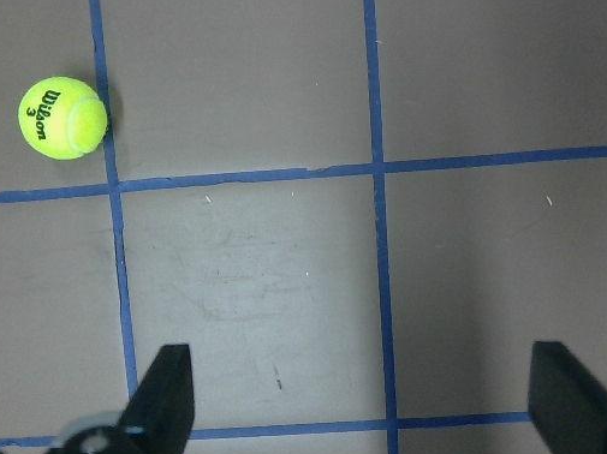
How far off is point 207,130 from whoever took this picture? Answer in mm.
496
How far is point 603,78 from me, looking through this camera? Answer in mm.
472
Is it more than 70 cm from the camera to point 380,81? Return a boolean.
False
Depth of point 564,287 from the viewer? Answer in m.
0.495
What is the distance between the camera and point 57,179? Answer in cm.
50.8
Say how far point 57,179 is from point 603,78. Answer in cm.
48.7
